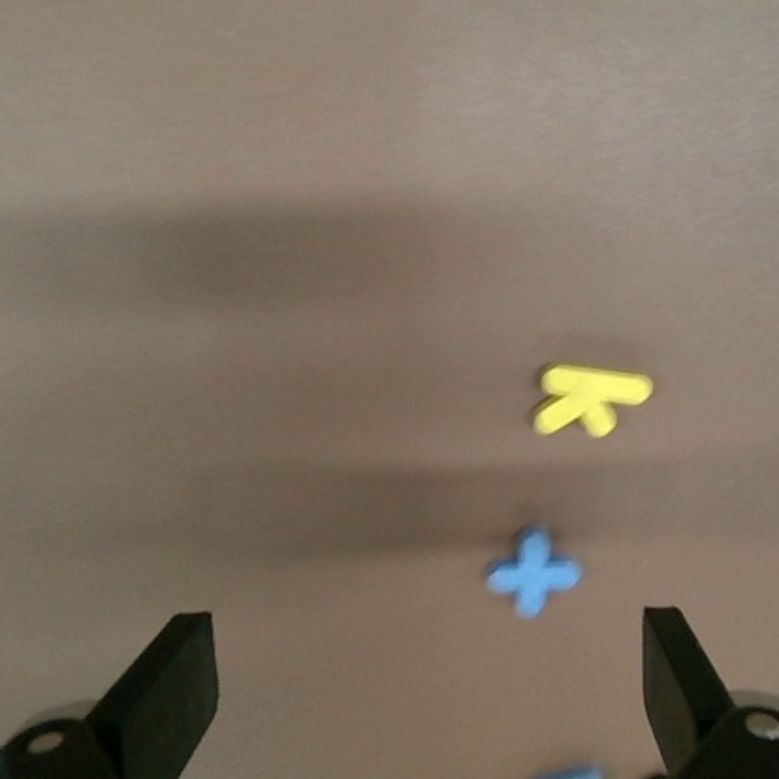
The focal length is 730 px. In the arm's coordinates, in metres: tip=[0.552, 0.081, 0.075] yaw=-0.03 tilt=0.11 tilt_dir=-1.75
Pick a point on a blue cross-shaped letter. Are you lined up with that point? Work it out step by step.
Blue cross-shaped letter: at (537, 572)
Where the gripper would land: (445, 481)
Gap right in the image: about 0.030 m
Gap up in the image: about -0.031 m
Image right, in the arm's axes = (cos(yaw), sin(yaw)) = (cos(-0.03), sin(-0.03)) = (1.000, -0.030)
Image up, in the arm's axes = (-sin(yaw), cos(yaw)) = (0.030, 1.000)
Move = gap right * image right + gap up * image up = 0.030 * (1.000, -0.030) + (-0.031) * (0.030, 1.000) = (0.029, -0.032) m
Target = tip + move = (0.552, 0.081) + (0.029, -0.032) = (0.581, 0.049) m
Length of the move = sqrt(0.029^2 + (-0.032)^2) = 0.043 m
Lined up (within 0.02 m)? 0.043 >= 0.02, so no
